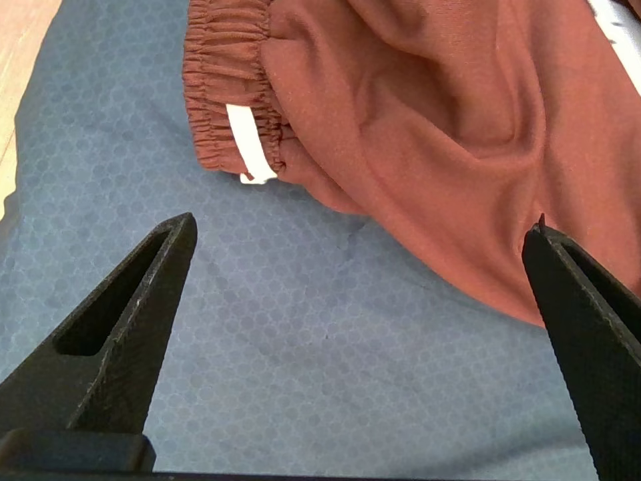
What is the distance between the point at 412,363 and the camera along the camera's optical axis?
239 mm

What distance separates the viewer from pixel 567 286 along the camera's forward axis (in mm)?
97

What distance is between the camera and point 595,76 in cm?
21.4

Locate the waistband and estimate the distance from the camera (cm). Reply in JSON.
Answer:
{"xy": [225, 86], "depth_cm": 18.2}

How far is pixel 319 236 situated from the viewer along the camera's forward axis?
23.3 cm

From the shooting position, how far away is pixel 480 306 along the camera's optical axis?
24.8cm

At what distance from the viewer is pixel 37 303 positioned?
0.684 ft

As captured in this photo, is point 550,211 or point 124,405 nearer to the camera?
point 124,405

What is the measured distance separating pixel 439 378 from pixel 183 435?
13.9cm

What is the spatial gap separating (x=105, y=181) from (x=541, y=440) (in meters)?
0.28

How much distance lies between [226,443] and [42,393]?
170mm

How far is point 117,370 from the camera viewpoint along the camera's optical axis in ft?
0.26

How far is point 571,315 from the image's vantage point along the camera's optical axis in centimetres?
9.5

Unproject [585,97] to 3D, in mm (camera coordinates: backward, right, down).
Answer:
(-213, 133, -72)

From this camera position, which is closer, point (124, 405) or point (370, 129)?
point (124, 405)

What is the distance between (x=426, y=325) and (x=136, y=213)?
166mm

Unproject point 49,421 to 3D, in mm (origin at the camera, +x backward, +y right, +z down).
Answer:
(-63, -40, 26)
